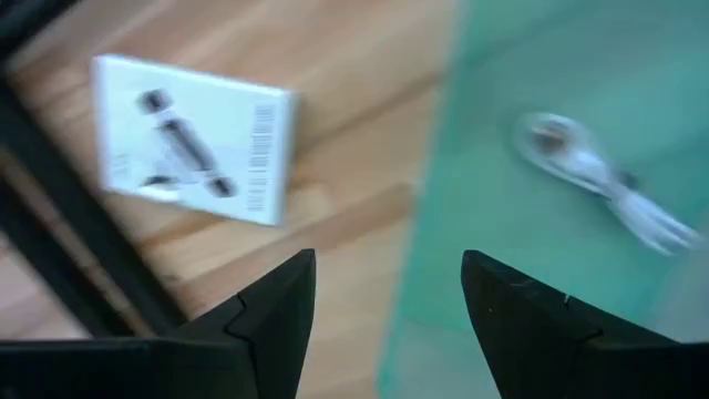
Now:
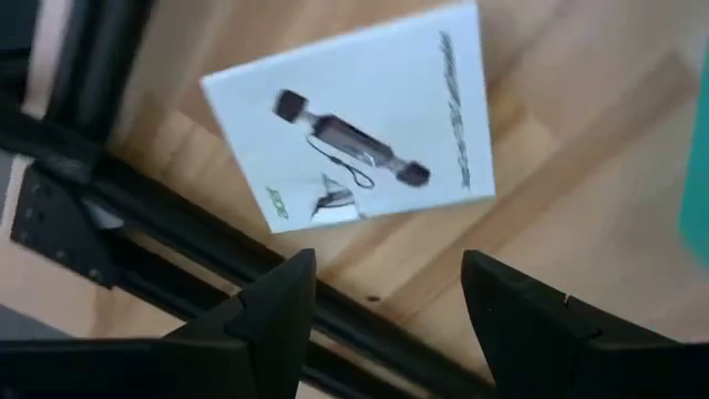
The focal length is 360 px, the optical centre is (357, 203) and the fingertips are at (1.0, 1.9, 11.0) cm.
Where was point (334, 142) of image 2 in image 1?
[169, 141]
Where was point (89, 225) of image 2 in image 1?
out of view
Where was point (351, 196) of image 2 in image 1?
[176, 185]
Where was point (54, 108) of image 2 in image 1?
out of view
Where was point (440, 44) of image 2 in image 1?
[254, 111]
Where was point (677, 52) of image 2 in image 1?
[407, 184]
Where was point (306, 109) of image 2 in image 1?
[165, 110]
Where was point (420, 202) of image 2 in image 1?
[221, 209]
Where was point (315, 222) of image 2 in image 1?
[139, 193]
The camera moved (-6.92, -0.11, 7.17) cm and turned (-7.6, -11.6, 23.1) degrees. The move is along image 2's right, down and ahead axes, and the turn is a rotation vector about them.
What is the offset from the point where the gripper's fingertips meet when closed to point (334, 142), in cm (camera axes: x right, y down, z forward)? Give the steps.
Match in image 1: (169, 141)
Lens distortion: small
With the camera's turn undone = (169, 141) rotated by (7.6, 11.6, -23.1) degrees = (233, 160)
Parallax in x = 233 - 334 = -101 px
Pixels from centre = 233 - 357 = -124 px
Depth = (focal length * move right - pixels from centre * move ahead) / parallax = (360 * (-6.92) - (-124) * 7.17) / (-101) = (-2491.2 - (-889.08)) / (-101) = -1602.12 / (-101) = 15.9 cm
Right of the camera = (x - centre x) * depth / focal length = (334 - 357) * 15.9 / 360 = -1.0 cm
Down from the camera = (y - centre y) * depth / focal length = (142 - 203) * 15.9 / 360 = -2.7 cm
From the fingertips = (right, down, depth) - fingertips = (-1.0, -2.7, 15.9) - (1.0, 1.9, 11.0) = (-2.0, -4.6, 4.9) cm
Between the fingers? no
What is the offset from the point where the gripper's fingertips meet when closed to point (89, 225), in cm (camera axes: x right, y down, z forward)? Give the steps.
Match in image 1: out of view, so can't triangulate
Estimated depth ≈ 20.1 cm
Right of the camera ≈ -15.2 cm
Down from the camera ≈ 1.3 cm
From the fingertips = (right, down, depth) - fingertips = (-15.2, 1.3, 20.1) - (1.0, 1.9, 11.0) = (-16.2, -0.6, 9.1) cm
Between the fingers? no
